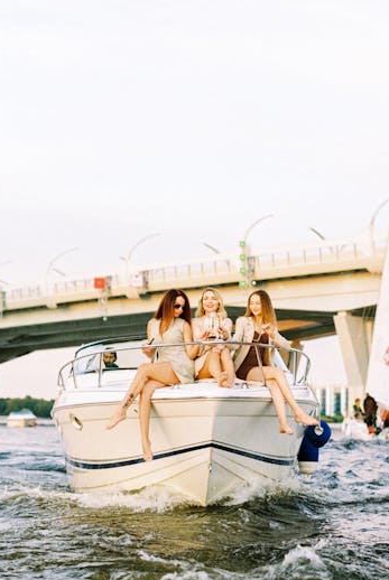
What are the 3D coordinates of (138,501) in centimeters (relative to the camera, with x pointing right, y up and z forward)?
(-57, -215, 833)

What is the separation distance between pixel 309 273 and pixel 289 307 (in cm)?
273

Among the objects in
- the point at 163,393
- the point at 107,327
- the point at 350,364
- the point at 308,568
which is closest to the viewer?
the point at 308,568

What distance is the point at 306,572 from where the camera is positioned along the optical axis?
5.21 meters

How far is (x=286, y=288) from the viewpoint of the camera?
156ft

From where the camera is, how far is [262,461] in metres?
8.47

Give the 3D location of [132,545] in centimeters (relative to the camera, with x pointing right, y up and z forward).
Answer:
(-47, -195, 622)

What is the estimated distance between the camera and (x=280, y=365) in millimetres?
9563

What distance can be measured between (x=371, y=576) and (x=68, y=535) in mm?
2706

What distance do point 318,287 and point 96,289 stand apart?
1489 centimetres

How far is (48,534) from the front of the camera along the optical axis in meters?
6.91

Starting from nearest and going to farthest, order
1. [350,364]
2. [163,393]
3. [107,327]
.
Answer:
1. [163,393]
2. [350,364]
3. [107,327]

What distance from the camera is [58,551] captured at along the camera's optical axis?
6.09m

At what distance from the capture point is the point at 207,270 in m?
50.3

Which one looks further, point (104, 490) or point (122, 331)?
point (122, 331)

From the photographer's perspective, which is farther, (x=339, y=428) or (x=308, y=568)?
(x=339, y=428)

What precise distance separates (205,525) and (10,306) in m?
53.5

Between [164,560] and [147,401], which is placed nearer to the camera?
[164,560]

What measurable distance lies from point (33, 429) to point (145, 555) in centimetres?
5255

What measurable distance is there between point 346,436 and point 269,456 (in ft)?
98.1

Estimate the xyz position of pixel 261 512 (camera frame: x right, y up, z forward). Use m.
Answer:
(0.66, -2.18, 7.99)

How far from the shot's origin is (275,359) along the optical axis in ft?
30.9

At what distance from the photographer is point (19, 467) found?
15.8m
